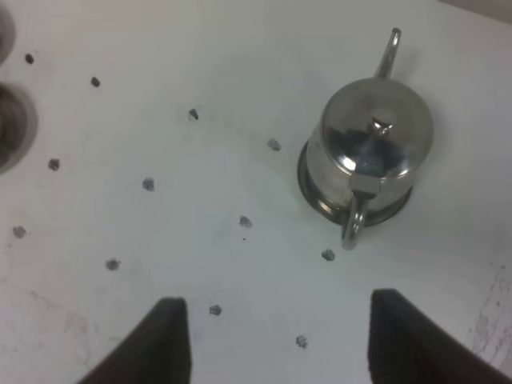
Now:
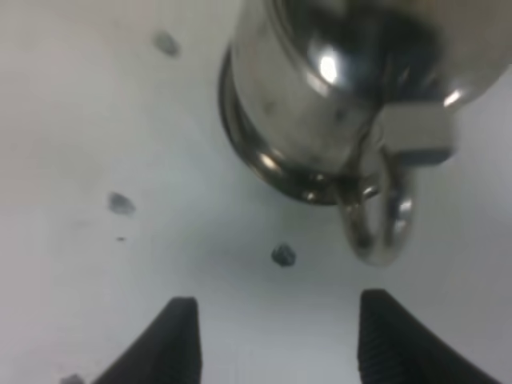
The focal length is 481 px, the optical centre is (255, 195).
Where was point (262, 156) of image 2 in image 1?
[320, 202]
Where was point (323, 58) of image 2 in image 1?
[342, 159]
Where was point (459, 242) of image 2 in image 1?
[427, 256]
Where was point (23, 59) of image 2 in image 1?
[204, 149]
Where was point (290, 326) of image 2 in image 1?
[329, 292]
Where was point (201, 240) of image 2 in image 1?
[285, 243]
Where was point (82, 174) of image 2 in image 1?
[228, 206]
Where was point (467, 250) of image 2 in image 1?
[432, 261]
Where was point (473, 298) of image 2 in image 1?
[433, 287]
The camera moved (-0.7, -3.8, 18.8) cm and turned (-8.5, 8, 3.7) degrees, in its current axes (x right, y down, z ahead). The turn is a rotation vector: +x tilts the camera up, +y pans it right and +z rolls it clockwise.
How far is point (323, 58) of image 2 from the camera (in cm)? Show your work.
Match in image 1: (342, 159)
Lens distortion: small
Corrected for the turn = (342, 159) rotated by (8.5, -8, -3.7) degrees = (270, 83)
Disparity in x = 270 − 323 = -53 px
Pixels from centre = 270 − 255 = 15 px
Depth = (focal length × move right − pixels from centre × move ahead) / disparity = (481 × (-0.7) − 15 × 18.8) / (-53) = (-336.7 − 282) / (-53) = -618.7 / (-53) = 11.7 cm
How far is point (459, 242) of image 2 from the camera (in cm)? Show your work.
Match in image 1: (427, 256)
Lens distortion: small
Corrected for the turn = (427, 256) rotated by (8.5, -8, -3.7) degrees = (355, 175)
Disparity in x = 355 − 459 = -104 px
Pixels from centre = 355 − 255 = 100 px
Depth = (focal length × move right − pixels from centre × move ahead) / disparity = (481 × (-0.7) − 100 × 18.8) / (-104) = (-336.7 − 1880) / (-104) = -2216.7 / (-104) = 21.3 cm
